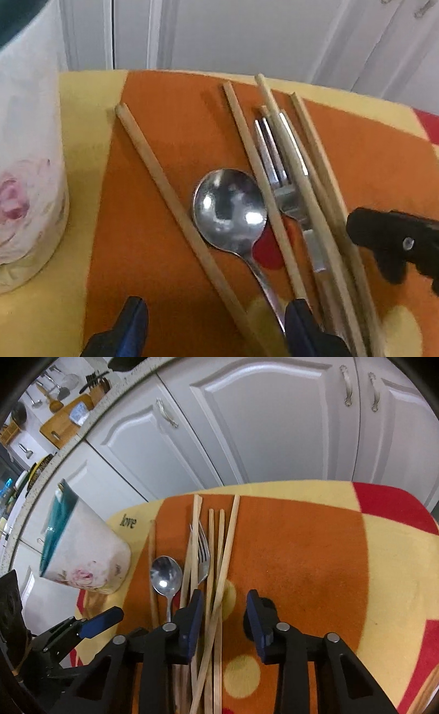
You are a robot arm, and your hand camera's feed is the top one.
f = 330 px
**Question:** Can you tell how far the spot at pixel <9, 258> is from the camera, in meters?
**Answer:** 0.106 m.

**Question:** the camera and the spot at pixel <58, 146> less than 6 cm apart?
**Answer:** No.

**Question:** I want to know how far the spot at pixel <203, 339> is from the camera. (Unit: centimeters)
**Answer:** 13.3 cm.

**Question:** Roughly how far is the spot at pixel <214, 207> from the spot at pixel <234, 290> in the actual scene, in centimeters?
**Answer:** 4.1 cm.

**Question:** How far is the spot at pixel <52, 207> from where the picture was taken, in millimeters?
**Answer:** 125 mm.

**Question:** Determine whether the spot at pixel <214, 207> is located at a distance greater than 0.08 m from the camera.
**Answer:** Yes.

